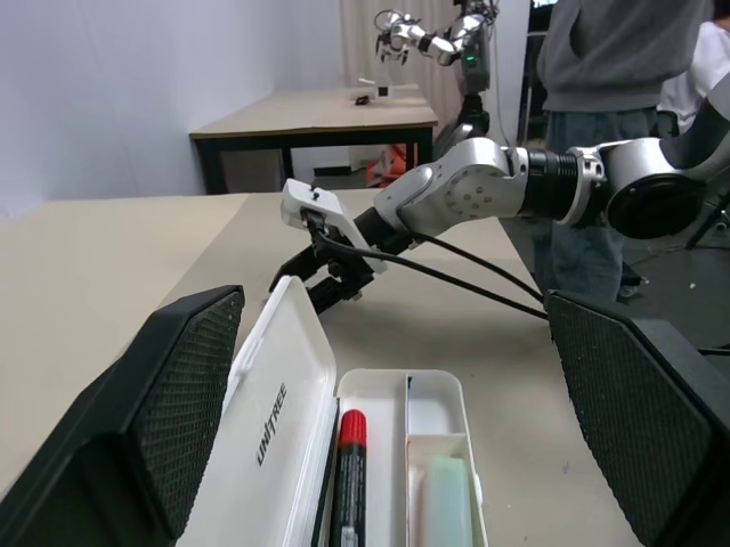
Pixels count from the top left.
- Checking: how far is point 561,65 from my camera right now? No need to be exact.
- about 113 cm
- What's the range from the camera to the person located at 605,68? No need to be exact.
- about 105 cm
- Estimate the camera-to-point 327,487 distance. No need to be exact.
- about 25 cm
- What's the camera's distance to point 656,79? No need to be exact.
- about 102 cm
